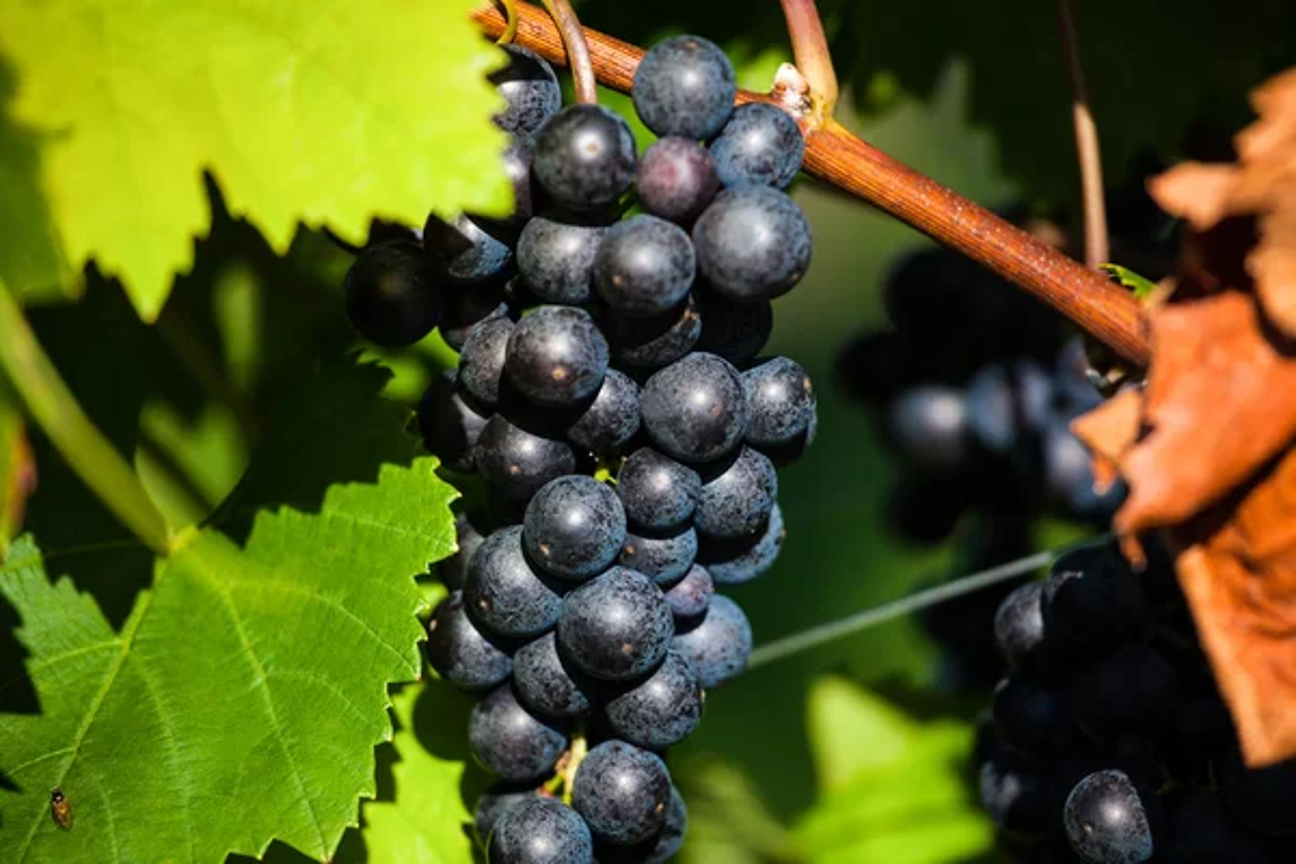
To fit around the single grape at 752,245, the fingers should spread 1.5 centimetres.
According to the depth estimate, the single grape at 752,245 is 27.5 centimetres from the camera.
